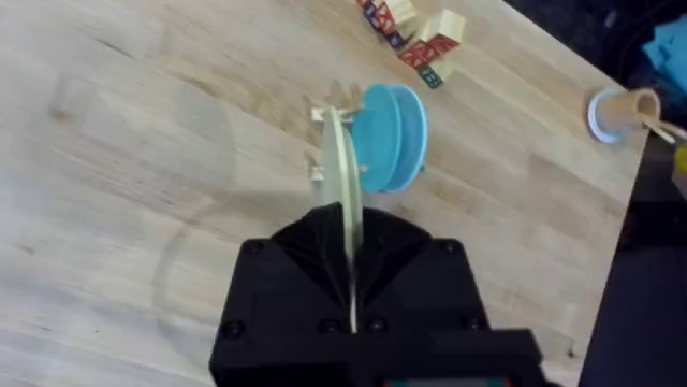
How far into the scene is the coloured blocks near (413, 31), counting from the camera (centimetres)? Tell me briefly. Around 48cm.
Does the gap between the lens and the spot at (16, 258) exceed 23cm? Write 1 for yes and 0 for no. 1
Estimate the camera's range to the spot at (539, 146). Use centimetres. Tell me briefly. Estimated at 58cm.
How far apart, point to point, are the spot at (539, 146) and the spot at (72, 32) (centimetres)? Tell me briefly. 59cm or so.
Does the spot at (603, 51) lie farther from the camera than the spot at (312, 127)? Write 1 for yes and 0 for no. 1
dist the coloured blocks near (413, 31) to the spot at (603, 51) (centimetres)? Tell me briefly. Looks like 171cm.
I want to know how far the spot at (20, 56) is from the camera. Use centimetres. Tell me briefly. 37cm from the camera.
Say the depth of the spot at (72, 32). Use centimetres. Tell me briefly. Looks like 39cm.
